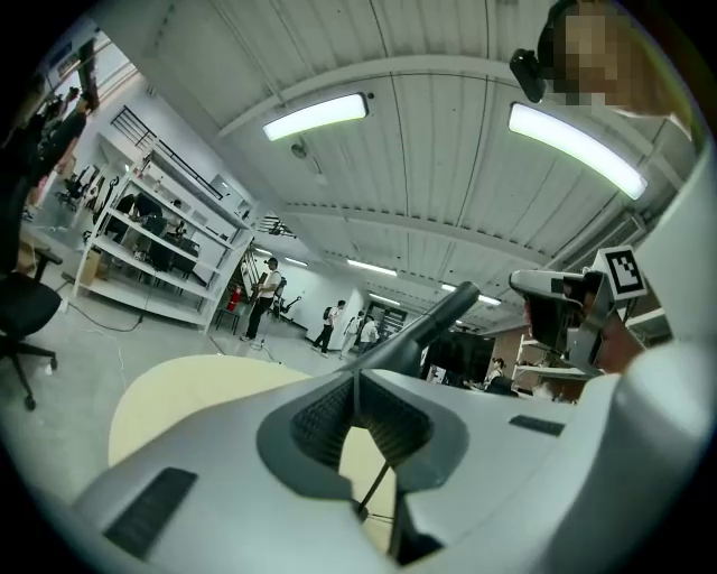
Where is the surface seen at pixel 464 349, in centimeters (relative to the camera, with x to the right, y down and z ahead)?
(178.0, 104.4, 250.2)

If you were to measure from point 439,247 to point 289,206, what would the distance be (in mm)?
3117

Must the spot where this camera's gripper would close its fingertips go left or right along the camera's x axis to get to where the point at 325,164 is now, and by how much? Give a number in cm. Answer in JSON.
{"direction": "left", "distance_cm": 45.9}

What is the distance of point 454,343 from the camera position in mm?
2721

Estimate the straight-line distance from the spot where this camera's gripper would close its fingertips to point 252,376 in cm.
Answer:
78.8

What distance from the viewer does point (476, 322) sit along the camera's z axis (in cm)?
483.2

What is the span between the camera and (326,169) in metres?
2.112

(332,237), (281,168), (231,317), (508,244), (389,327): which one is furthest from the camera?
(389,327)

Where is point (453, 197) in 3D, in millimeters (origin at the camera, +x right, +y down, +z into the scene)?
(1153, -1089, 1778)

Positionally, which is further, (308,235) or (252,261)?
(252,261)

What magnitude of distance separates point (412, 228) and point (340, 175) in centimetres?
129.4

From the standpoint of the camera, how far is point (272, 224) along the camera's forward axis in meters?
5.762

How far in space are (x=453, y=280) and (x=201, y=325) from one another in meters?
5.125

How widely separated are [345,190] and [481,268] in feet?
9.140

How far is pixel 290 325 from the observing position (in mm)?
5176

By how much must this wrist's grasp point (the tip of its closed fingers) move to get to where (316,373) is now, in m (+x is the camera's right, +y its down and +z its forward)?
(-0.810, 1.611, 2.900)

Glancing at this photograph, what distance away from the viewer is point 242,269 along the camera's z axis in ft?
18.080

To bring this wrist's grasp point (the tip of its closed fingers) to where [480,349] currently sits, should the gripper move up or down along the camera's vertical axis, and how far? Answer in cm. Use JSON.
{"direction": "down", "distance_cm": 93.3}

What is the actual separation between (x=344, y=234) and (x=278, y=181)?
1752 millimetres

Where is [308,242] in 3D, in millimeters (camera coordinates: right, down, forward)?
(-1345, -1206, 4430)

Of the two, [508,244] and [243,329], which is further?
[243,329]

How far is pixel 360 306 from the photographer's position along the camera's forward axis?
5.230 metres

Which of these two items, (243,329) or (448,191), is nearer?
(448,191)

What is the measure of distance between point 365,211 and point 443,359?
9.534ft

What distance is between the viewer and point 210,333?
7.225 feet

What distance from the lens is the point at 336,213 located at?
285.8 cm

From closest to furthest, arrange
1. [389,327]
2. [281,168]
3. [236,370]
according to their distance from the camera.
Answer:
[236,370] < [281,168] < [389,327]
